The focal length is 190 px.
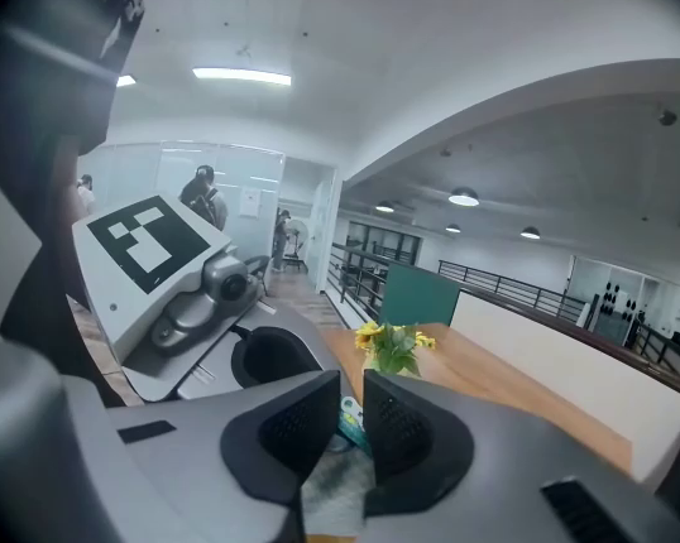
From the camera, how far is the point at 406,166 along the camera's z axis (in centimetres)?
348.3

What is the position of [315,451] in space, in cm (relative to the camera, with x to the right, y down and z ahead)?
(-1.4, 9.2, 7.5)

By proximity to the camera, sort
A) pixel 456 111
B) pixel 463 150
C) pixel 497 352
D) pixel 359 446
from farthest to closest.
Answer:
pixel 463 150, pixel 456 111, pixel 497 352, pixel 359 446

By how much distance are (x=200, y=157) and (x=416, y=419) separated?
3901 millimetres

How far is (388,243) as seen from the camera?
5022mm

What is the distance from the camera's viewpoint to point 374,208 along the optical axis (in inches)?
189.79

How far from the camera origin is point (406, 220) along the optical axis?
4.77 m

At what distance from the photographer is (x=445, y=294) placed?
95.5 centimetres

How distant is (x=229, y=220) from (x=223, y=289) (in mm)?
3411

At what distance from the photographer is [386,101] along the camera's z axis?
74.12 inches

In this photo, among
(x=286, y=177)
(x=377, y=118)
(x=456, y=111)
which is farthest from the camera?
(x=286, y=177)

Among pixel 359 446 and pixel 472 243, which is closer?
pixel 359 446

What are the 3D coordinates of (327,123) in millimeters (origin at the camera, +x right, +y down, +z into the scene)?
(-230, -2488, 2769)

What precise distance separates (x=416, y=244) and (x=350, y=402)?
5.43 m

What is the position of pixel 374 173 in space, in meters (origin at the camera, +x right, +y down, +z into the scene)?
(0.475, -1.383, 2.506)

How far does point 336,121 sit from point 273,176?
4.604ft

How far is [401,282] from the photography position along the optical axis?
134.8 centimetres

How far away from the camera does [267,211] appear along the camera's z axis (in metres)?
3.08

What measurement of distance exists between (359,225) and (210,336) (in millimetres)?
5018

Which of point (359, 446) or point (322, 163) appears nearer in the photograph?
point (359, 446)

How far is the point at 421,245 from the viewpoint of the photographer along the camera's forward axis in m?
5.07

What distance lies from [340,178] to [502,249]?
14.763ft

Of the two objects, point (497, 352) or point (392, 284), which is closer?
point (497, 352)
